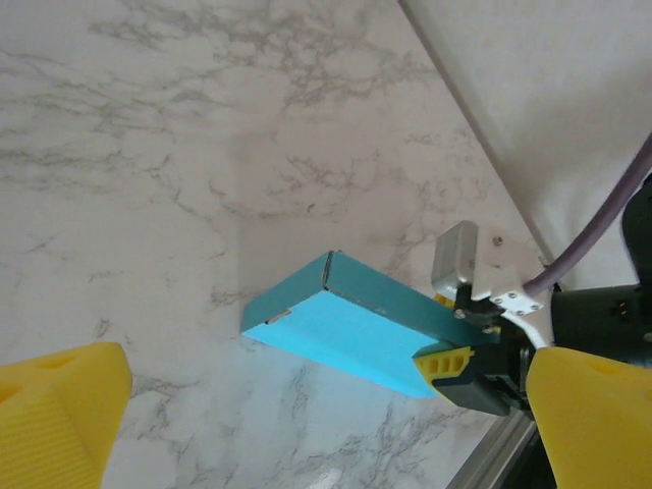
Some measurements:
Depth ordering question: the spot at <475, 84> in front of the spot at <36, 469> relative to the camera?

no

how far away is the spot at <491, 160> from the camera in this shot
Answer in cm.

71.0

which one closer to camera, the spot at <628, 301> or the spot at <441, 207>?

spot at <628, 301>

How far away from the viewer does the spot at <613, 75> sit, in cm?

58.1

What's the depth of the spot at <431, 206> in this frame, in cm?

54.6

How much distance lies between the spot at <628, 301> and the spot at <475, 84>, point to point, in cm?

61.7

